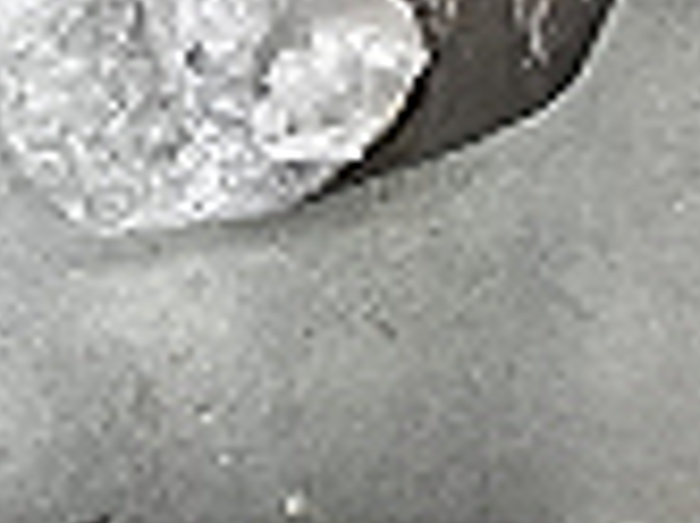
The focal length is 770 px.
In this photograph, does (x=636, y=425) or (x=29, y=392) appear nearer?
(x=29, y=392)

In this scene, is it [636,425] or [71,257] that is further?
[636,425]

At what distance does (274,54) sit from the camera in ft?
1.658

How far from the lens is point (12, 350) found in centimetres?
57.7

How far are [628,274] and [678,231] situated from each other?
0.302 feet

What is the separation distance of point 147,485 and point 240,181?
27.6 cm

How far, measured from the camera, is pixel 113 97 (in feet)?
1.865

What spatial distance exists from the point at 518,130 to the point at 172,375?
1.437ft

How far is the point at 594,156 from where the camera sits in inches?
34.73

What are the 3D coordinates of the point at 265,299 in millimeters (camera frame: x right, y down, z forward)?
(-77, 34, 685)

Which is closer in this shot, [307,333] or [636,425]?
[307,333]

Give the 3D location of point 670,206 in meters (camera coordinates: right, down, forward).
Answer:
(0.360, -0.065, 0.944)

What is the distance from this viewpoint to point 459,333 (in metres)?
0.797

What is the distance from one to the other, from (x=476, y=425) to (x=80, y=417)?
401mm

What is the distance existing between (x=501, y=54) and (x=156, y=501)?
0.447 m

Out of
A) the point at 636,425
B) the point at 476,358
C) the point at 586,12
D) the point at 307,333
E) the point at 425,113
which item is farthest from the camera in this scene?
the point at 636,425

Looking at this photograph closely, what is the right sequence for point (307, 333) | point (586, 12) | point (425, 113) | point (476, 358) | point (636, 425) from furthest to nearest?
1. point (636, 425)
2. point (476, 358)
3. point (307, 333)
4. point (586, 12)
5. point (425, 113)

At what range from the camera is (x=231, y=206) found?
562 mm

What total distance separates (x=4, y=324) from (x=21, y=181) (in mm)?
114

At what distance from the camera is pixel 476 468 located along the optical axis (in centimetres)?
81.4

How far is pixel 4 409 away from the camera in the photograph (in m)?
0.576

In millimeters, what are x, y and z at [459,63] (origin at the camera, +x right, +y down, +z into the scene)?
(67, -124, 487)

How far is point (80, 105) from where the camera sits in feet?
1.836
